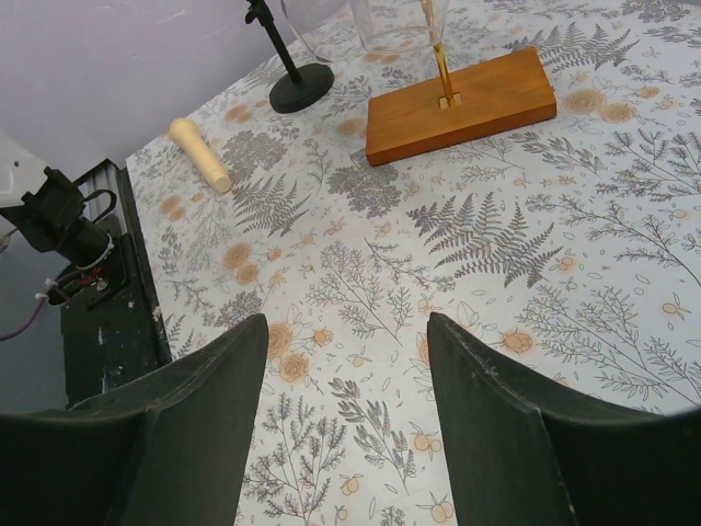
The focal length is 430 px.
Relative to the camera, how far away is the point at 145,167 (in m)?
0.78

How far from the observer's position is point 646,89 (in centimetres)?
43.2

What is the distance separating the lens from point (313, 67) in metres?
0.72

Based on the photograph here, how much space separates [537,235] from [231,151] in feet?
1.62

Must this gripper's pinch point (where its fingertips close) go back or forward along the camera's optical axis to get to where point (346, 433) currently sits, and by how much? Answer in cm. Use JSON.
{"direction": "forward", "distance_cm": 19.4}

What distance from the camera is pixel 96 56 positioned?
0.75 metres

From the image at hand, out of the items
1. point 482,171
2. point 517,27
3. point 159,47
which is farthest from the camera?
point 159,47

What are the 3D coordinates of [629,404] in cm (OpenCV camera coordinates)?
(18.3, 9.0, 28.0)

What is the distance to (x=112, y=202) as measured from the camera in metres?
0.73

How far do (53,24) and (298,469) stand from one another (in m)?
0.80

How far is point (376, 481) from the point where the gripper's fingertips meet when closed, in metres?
0.21

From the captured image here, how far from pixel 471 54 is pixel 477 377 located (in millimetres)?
607

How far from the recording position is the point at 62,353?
1.796 feet

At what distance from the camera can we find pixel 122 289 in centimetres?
58.0

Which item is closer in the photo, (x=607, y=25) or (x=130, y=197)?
(x=607, y=25)

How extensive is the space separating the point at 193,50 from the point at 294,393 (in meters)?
0.73

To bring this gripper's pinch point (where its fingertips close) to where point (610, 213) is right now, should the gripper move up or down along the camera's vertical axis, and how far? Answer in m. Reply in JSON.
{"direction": "up", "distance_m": 0.066}

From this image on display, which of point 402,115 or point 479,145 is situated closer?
point 479,145

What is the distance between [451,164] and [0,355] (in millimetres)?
663

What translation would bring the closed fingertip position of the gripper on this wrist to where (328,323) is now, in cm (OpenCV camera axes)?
(-2.1, 3.4, 26.4)

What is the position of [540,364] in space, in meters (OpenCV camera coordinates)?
(0.140, 0.071, 0.317)

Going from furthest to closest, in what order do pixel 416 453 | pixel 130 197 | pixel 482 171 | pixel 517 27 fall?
pixel 130 197
pixel 517 27
pixel 482 171
pixel 416 453

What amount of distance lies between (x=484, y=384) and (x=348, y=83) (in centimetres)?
66.2

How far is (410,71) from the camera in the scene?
623mm

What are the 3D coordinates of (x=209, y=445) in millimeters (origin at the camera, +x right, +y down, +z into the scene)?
(-30, 37, 89)

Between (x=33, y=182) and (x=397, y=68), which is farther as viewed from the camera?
(x=397, y=68)

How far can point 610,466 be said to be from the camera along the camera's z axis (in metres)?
0.05
